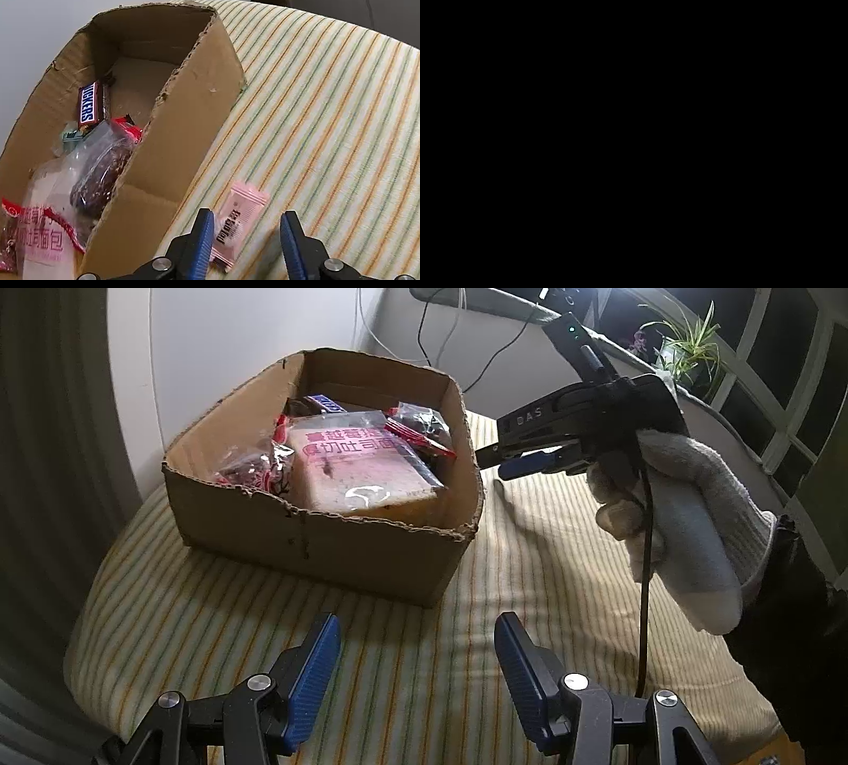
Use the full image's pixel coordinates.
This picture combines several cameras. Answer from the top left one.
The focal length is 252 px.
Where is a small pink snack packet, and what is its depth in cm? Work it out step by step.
Pixel: (240, 220)
Edges: (213, 261), (254, 185)
Apparent size = sqrt((254 - 213)**2 + (261 - 185)**2) = 86 px
True size ~ 4.8 cm
Distance from the camera = focal length * true size / apparent size = 252 * 4.8 / 86 = 14.1 cm
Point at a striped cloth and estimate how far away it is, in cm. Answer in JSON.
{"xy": [384, 140], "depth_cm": 12.7}
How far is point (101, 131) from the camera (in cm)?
12.5
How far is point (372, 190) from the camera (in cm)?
12.0
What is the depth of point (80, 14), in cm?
19.7
